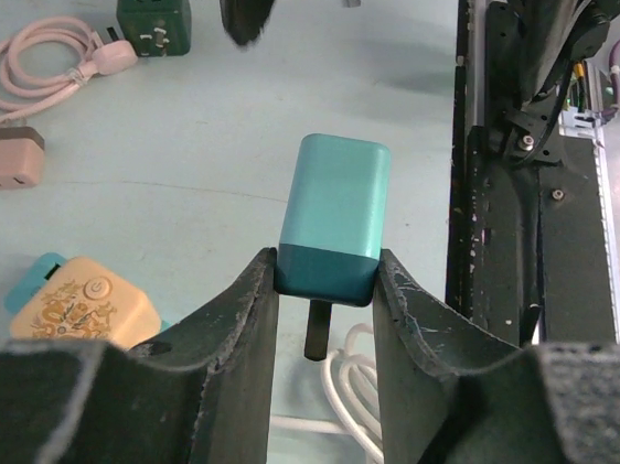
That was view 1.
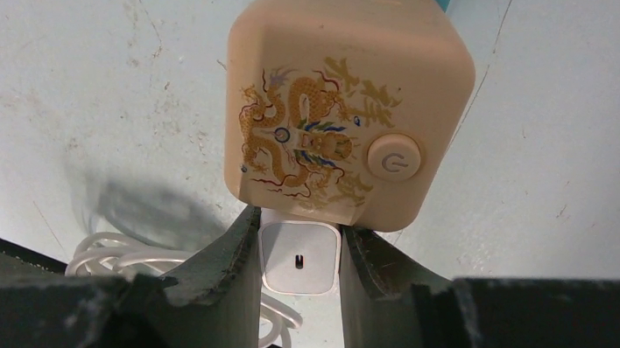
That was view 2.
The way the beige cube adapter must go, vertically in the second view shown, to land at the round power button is down.
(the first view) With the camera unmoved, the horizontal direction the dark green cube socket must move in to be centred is right.
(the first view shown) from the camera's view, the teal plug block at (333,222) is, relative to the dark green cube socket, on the right.
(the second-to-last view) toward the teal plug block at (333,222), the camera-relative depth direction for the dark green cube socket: closer
